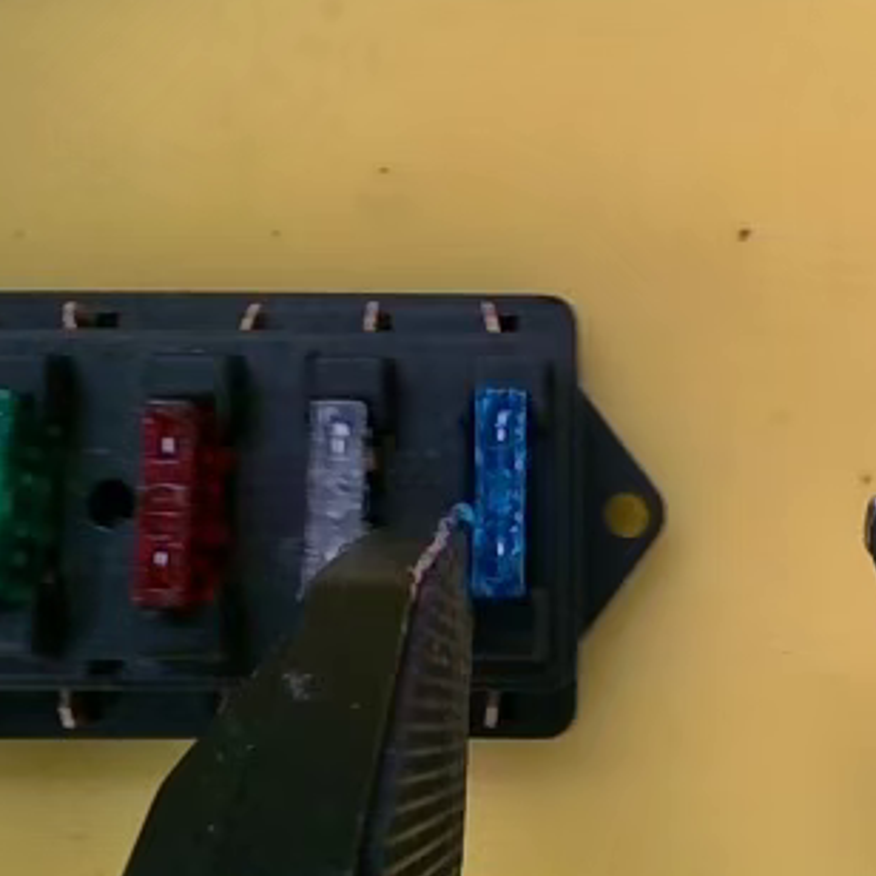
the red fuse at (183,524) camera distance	12.2 centimetres
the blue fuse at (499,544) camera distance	12.6 centimetres
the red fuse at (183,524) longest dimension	2.2 centimetres
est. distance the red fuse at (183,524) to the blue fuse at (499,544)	3.5 centimetres
